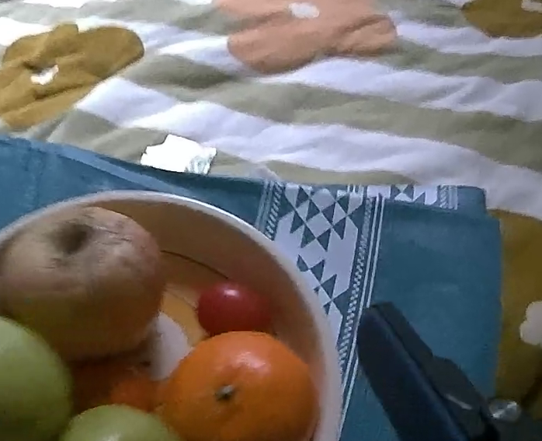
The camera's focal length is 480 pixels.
Query: What's the depth of the spot at 199,45 in this frame?
Result: 64.6 centimetres
Query: What's the camera depth reading for the spot at 290,371?
Result: 17.2 centimetres
Query: How far is the spot at 157,434 from the spot at 219,307?
Result: 7.5 centimetres
